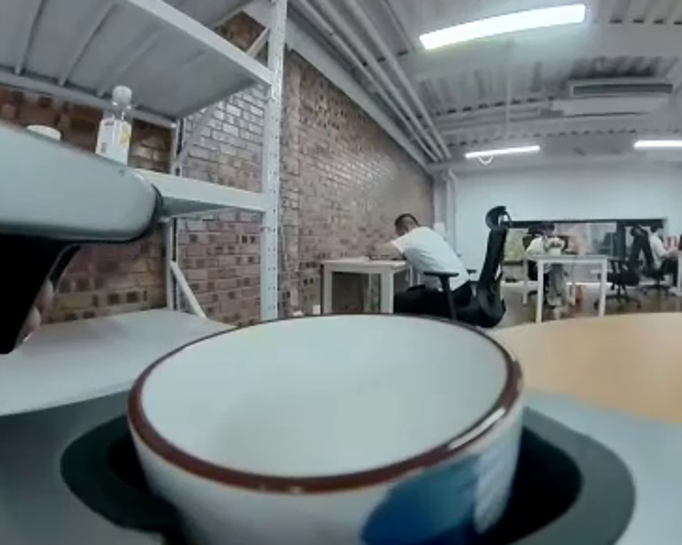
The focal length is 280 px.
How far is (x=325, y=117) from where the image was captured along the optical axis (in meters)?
2.037

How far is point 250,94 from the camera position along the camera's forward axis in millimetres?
1394

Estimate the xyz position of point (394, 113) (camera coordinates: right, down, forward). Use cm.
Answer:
(71.1, -207.3, 331.8)

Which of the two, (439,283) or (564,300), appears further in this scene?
(564,300)

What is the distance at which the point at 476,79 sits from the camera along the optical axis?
8.800 ft

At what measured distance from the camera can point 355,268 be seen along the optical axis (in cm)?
193.7

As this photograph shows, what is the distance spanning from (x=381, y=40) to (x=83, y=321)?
2.504 m

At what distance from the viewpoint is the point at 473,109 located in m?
3.354

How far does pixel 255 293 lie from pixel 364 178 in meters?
1.686

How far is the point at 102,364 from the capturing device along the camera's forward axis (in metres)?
0.528

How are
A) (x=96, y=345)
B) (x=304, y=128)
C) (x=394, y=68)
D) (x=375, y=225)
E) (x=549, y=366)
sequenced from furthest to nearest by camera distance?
(x=375, y=225) > (x=394, y=68) > (x=304, y=128) > (x=96, y=345) > (x=549, y=366)

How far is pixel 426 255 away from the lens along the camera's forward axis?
191.9 cm

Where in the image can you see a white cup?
(328, 474)

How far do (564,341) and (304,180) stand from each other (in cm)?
179.4

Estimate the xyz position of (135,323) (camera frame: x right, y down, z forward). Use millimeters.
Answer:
(-711, 190, 856)

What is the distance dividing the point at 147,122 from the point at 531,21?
2.248 m

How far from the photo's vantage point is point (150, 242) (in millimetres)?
1049

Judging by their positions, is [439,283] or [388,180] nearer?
[439,283]
